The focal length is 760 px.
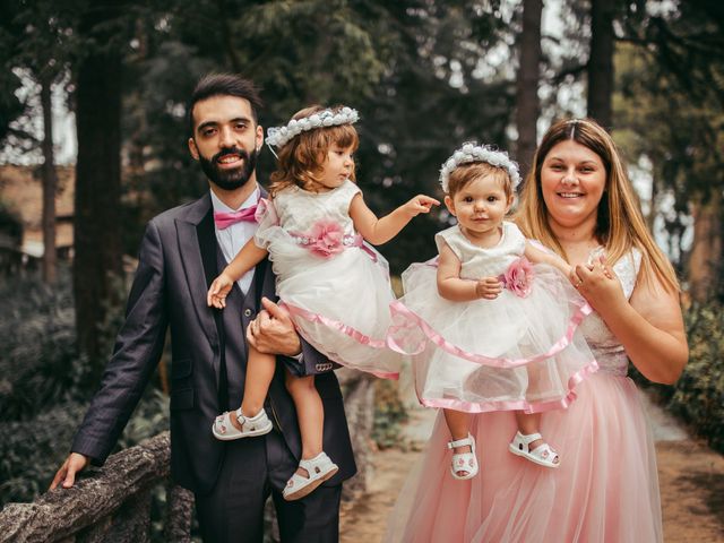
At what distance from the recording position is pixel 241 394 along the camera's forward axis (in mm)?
2611

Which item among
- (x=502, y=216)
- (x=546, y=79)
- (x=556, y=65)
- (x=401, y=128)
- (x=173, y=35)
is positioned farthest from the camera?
(x=556, y=65)

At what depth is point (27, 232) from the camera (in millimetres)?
30438

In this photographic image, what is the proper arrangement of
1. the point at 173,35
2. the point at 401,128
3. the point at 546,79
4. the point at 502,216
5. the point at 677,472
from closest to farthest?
the point at 502,216 < the point at 677,472 < the point at 173,35 < the point at 546,79 < the point at 401,128

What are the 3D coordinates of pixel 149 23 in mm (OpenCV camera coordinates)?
(-1869, -2188, 6711)

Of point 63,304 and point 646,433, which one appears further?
point 63,304

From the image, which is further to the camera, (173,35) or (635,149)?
(635,149)

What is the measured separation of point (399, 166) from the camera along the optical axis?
15562 mm

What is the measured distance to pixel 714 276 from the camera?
11.7 metres

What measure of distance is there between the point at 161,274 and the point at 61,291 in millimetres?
10625

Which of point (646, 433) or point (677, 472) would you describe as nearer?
point (646, 433)

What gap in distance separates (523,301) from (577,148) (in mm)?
618

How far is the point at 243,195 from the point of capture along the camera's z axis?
2816 mm

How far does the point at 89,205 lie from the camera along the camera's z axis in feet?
26.6

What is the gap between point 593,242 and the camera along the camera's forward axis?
9.18 ft

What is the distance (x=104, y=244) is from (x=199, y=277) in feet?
19.4

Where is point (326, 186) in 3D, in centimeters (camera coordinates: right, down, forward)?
(-13, -30, 268)

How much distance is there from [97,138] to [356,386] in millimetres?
4224

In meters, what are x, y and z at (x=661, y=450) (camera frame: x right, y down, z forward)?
(2.52, 1.51, 6.40)

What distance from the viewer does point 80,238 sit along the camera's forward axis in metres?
8.13

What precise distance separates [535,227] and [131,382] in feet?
5.10

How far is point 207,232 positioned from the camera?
2773 mm

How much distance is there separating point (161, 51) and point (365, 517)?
1026cm
